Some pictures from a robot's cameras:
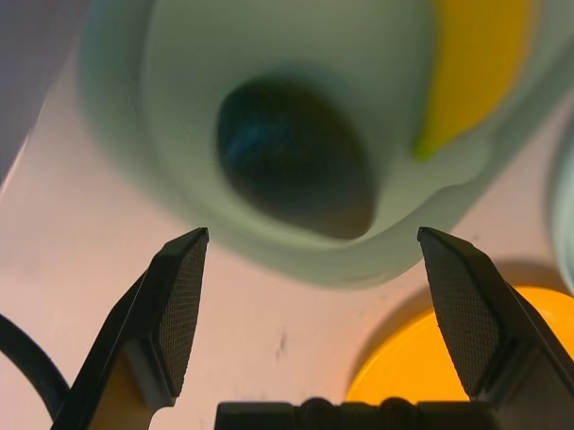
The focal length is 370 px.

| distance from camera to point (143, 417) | 0.08 meters |
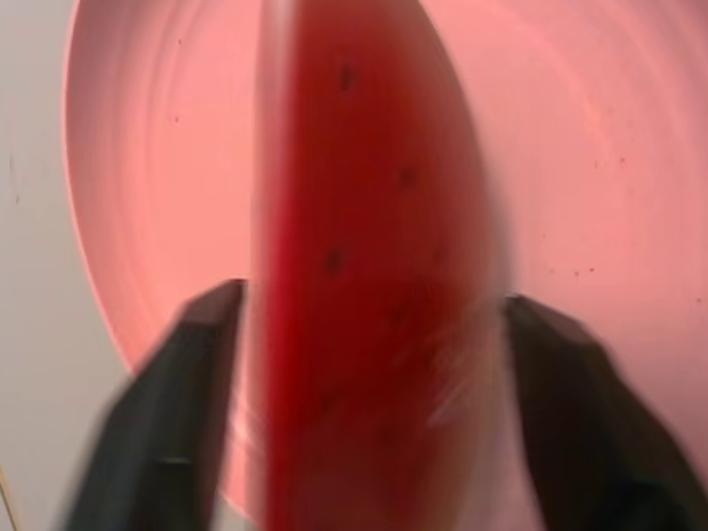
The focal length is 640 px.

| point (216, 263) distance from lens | 0.19 meters |
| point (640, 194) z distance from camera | 0.12 meters |
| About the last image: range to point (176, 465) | 0.08 meters |
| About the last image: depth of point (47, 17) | 0.21 meters |
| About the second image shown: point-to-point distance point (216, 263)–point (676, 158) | 0.12 meters |
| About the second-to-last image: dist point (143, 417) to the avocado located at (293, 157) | 0.15 meters |
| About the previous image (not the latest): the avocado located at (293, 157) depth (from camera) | 0.21 meters |
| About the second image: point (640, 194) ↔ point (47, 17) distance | 0.19 meters |
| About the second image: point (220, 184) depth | 0.18 meters |
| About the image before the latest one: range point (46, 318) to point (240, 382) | 0.14 meters |
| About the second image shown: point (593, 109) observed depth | 0.12 meters |
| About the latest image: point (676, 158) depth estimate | 0.12 meters |
